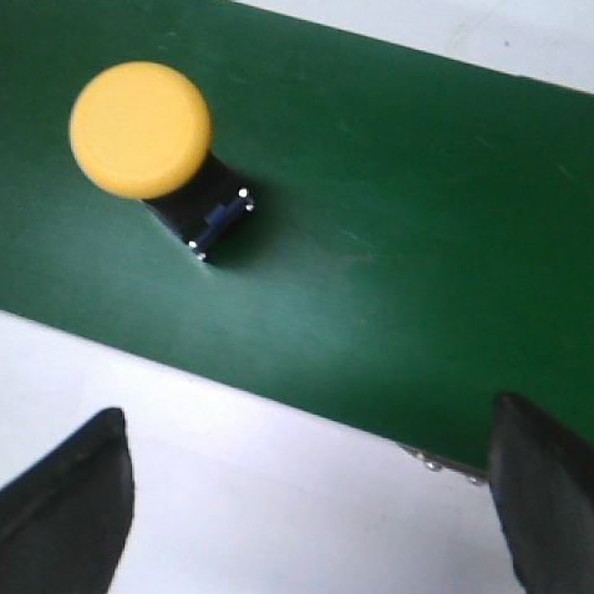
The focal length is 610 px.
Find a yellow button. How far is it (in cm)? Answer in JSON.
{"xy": [140, 120], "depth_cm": 15.7}
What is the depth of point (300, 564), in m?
0.279
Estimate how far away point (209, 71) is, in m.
0.249
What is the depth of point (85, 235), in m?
0.238
